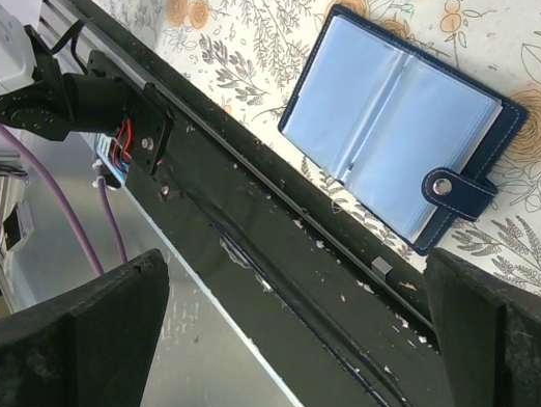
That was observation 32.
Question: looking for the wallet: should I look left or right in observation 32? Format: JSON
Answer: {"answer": "right"}

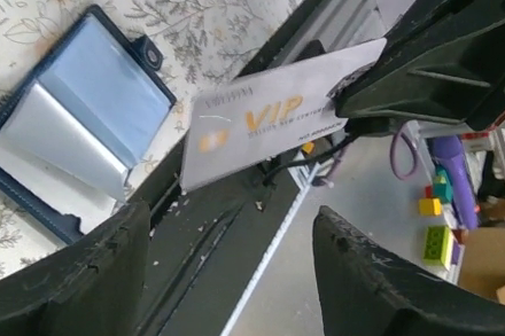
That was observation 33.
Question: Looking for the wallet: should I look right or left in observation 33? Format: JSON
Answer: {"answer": "left"}

